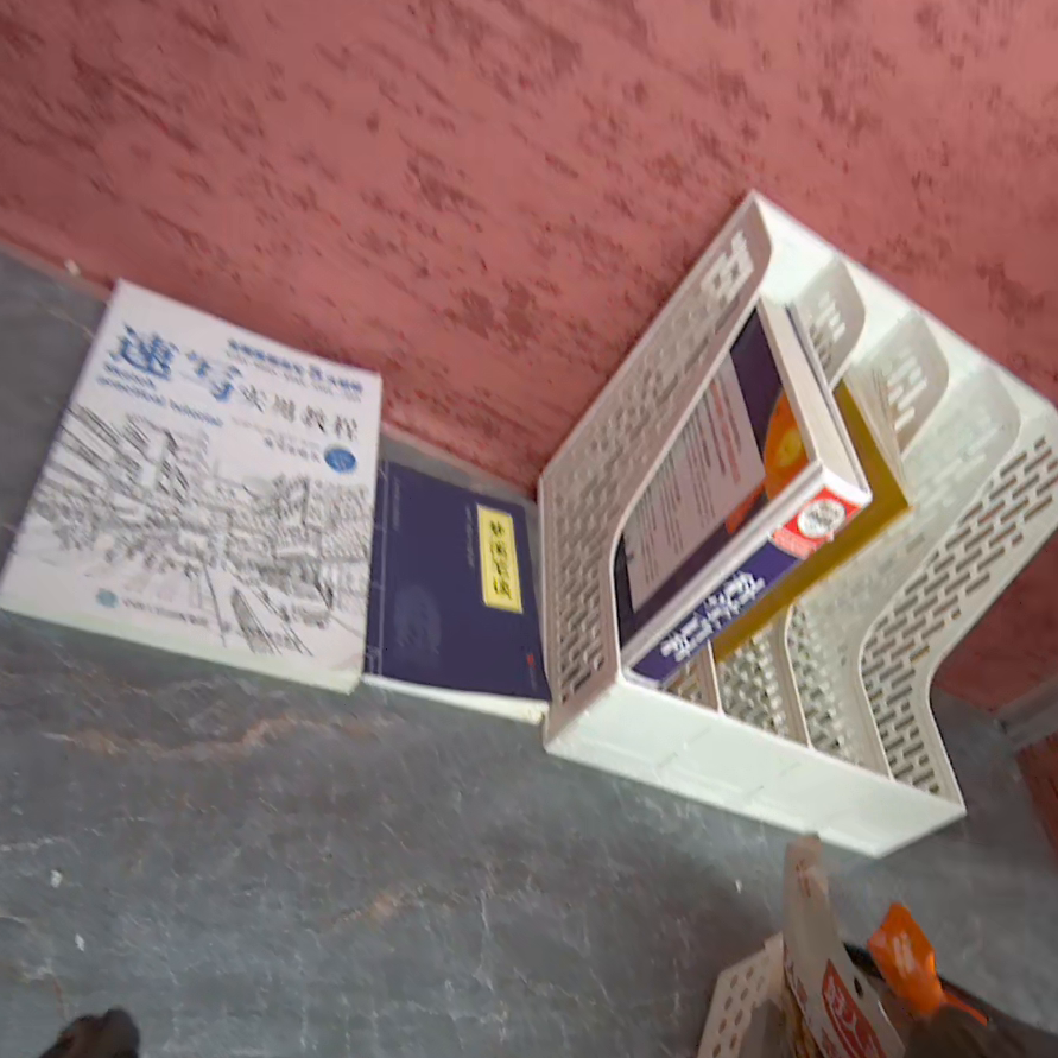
Accounting for perspective, the smaller of the dark blue book at (x=455, y=606) and the white book at (x=194, y=536) is the dark blue book.
If the robot picked up the dark blue book at (x=455, y=606), it would carry it to the white file rack at (x=796, y=734) by moving it to the right in the frame.
The horizontal direction the white book at (x=194, y=536) must move in the image to reach the white file rack at (x=796, y=734) is right.
